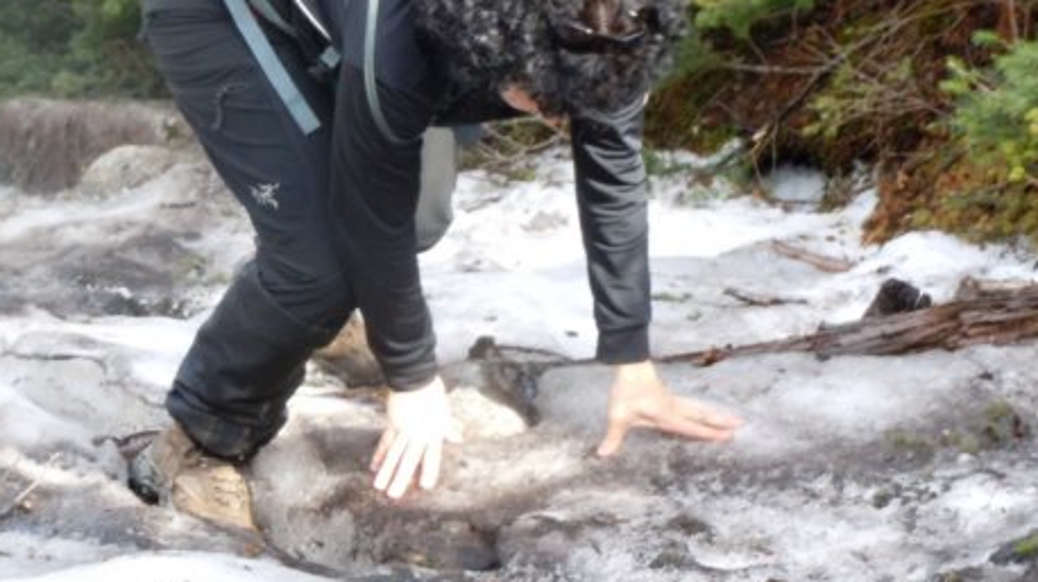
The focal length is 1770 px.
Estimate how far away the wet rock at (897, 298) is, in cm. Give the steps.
Edges: (863, 315), (932, 300)
Physical size ≈ 20.3 cm
Size in the image = √((932 − 863)² + (315 − 300)²) = 71 px
Depth = focal length × physical size ÷ size in the image = 1770 × 20.3 ÷ 71 = 506.1 cm
